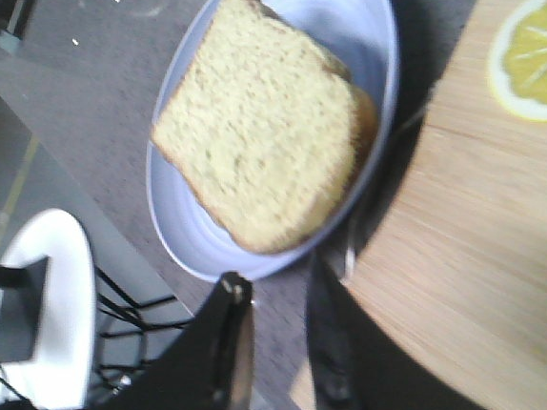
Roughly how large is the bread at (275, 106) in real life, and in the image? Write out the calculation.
Actual size ≈ 11.0 cm
Opposite edges: (199, 201), (323, 48)
Size in the image = √((323 - 199)² + (201 - 48)²) = 197 px
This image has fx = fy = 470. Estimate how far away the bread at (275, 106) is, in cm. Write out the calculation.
Depth = focal length · actual size / size in the image = 470 · 11.0 / 197 = 26.2 cm
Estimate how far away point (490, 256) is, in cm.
18.6
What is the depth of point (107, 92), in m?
0.542
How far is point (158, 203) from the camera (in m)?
0.363
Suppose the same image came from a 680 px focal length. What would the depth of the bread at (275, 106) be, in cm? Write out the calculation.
Depth = focal length · actual size / size in the image = 680 · 11.0 / 197 = 38.0 cm
